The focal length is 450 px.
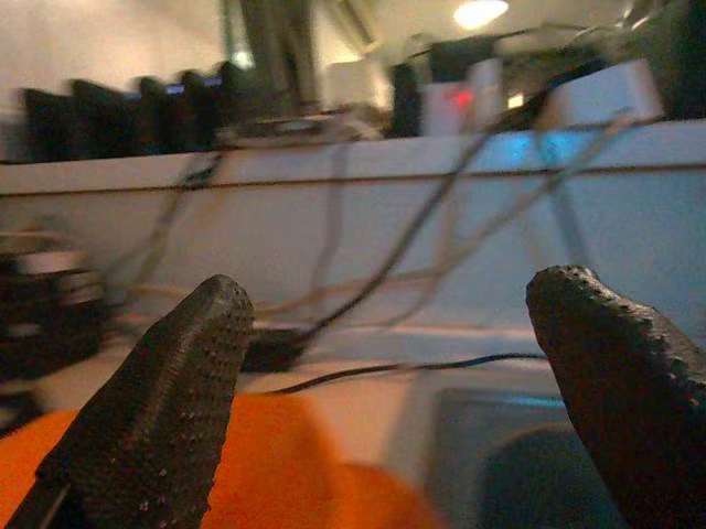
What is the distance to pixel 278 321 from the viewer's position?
50.7cm

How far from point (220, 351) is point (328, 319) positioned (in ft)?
1.29

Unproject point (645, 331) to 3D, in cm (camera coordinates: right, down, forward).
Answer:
(4.5, 0.9, 6.8)

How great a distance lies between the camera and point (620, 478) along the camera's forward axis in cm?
6.9

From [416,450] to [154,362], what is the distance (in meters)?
0.30

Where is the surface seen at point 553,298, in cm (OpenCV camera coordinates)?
(4.1, 0.6, 9.1)

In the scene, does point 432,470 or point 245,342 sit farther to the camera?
point 432,470

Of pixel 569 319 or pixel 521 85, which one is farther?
pixel 521 85

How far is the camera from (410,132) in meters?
0.48

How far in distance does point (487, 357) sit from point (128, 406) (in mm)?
437

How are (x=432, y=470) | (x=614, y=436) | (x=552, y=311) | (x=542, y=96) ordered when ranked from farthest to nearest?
(x=542, y=96)
(x=432, y=470)
(x=552, y=311)
(x=614, y=436)

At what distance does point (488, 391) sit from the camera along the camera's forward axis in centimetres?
41.1

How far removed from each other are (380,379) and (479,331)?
0.382 ft

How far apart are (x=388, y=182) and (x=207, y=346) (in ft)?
1.27

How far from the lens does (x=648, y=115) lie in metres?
0.36

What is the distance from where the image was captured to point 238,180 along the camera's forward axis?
484 millimetres

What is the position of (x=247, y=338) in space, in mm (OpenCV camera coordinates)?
(-24, 15, 99)

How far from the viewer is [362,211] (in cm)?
45.8

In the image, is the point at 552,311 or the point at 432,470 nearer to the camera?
the point at 552,311

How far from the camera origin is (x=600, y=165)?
15.47 inches

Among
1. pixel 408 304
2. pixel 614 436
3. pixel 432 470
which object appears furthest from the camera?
pixel 408 304

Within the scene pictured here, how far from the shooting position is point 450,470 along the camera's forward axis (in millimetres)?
311
